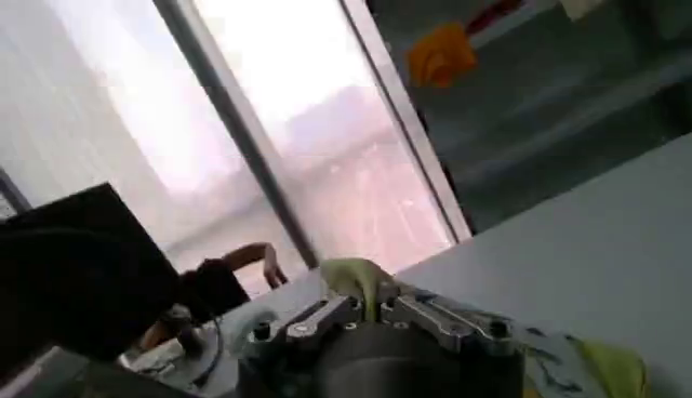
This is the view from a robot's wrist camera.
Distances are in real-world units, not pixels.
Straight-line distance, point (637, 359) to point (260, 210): 1.7 meters.
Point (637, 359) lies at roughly 0.3 meters from the camera.
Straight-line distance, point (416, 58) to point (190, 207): 1.3 meters.
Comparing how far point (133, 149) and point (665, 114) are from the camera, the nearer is point (665, 114).
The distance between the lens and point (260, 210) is 1.8 meters.
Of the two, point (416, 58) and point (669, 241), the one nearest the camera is point (669, 241).
